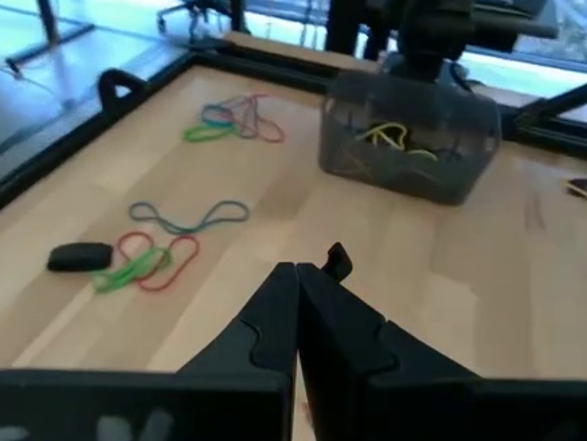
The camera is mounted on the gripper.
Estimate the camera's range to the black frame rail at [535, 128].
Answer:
0.600 meters.
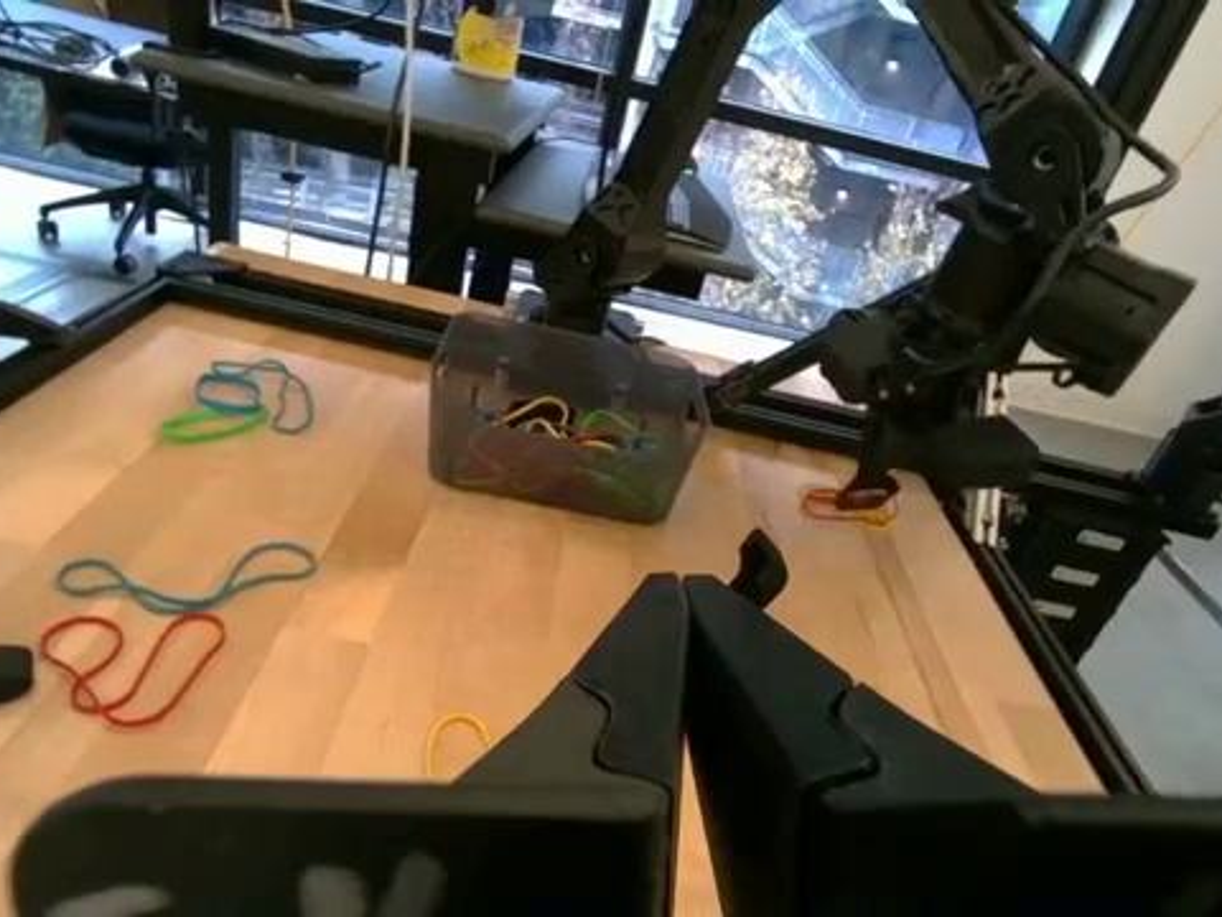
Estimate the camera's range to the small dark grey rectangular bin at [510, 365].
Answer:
0.665 meters.
